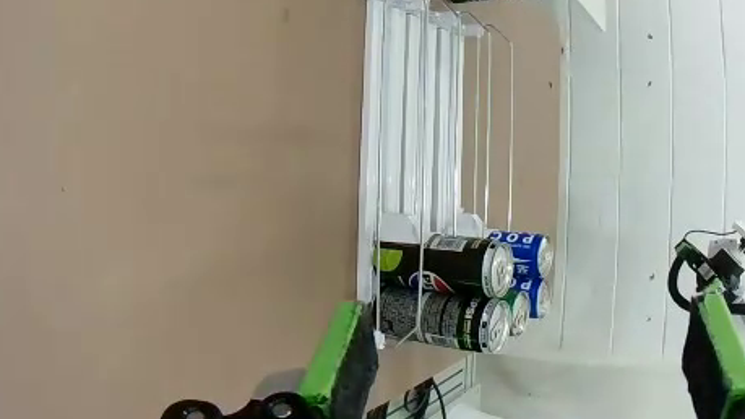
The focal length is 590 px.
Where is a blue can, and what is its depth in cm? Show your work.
Pixel: (533, 250)
Endpoints: (521, 233), (521, 278)
Size in pixels = 278 − 233 = 45 px
True size ≈ 5.5 cm
Depth = focal length × true size ÷ size in pixels = 590 × 5.5 ÷ 45 = 72.1 cm
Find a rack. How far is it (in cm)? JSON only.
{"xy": [417, 38], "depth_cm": 69.5}
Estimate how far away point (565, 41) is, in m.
2.164
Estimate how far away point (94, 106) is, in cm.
33.7
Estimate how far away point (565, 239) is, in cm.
210.9
